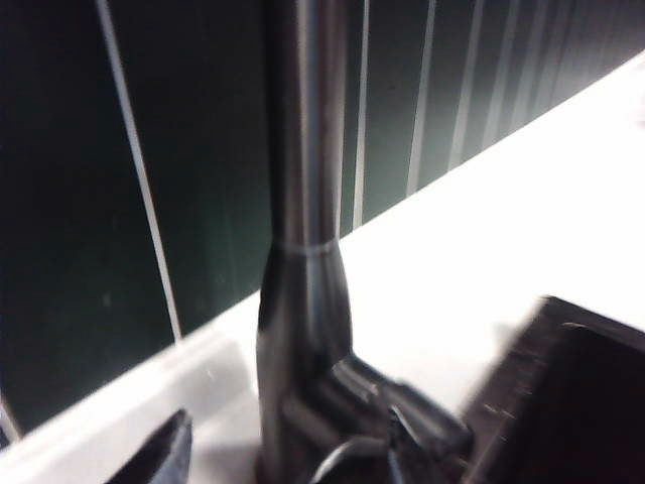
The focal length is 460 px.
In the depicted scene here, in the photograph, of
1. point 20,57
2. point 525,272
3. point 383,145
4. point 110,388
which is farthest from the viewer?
point 525,272

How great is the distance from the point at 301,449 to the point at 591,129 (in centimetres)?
74.7

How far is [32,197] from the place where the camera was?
16.4 centimetres

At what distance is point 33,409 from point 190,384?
2.75 inches

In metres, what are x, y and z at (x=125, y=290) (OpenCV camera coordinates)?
(-0.092, 0.021, 0.206)

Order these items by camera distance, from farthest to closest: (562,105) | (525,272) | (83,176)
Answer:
(562,105) → (525,272) → (83,176)

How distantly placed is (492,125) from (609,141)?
12.39 inches

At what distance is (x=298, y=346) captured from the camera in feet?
0.589

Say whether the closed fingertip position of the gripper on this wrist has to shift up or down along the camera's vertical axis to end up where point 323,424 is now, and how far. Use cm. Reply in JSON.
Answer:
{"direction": "down", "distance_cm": 3.2}

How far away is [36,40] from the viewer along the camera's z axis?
0.489ft

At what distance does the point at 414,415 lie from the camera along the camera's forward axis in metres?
0.167

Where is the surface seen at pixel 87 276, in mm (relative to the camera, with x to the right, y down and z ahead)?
(-101, 14, 190)

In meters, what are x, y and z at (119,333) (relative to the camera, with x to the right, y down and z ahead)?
(-0.098, 0.041, 0.212)

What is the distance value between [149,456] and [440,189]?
379mm

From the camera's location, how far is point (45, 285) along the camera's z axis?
17.8 cm

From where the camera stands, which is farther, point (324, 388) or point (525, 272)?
point (525, 272)

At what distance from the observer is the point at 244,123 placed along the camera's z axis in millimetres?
231

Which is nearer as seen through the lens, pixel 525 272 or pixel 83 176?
pixel 83 176

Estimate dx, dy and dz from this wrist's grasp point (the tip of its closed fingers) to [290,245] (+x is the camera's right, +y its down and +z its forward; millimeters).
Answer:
(-5, -37, 65)

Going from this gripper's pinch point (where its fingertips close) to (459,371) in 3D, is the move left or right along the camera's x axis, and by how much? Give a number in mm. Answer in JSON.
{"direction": "right", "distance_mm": 95}

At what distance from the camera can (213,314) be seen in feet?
0.841

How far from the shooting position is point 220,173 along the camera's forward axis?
0.229 m

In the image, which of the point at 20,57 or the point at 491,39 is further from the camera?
the point at 491,39

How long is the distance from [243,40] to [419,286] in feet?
0.799

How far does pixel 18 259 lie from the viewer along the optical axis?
167mm

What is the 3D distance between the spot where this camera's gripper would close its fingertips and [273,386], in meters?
0.099

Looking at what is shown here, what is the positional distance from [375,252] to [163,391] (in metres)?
0.188
